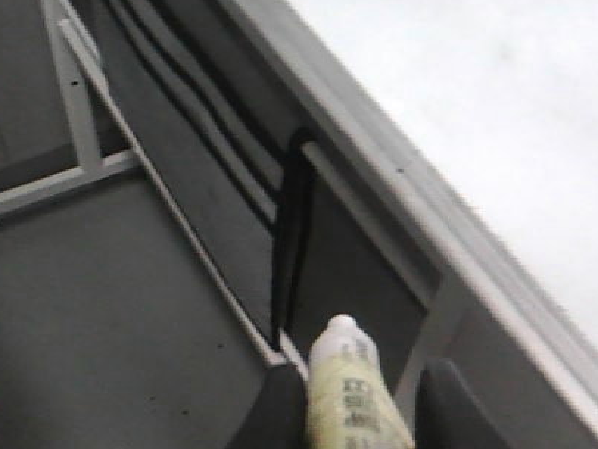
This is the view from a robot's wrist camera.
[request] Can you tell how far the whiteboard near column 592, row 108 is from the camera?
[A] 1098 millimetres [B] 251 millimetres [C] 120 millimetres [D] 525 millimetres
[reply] [B] 251 millimetres
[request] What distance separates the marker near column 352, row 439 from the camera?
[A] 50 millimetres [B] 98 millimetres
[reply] [B] 98 millimetres
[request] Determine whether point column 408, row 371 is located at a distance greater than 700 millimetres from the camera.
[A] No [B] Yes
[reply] [A] No
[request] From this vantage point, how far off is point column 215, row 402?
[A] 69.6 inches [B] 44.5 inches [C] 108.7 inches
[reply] [B] 44.5 inches
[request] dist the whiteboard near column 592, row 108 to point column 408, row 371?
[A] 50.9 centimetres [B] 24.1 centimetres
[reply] [B] 24.1 centimetres
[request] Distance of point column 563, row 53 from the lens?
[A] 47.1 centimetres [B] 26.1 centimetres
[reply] [B] 26.1 centimetres
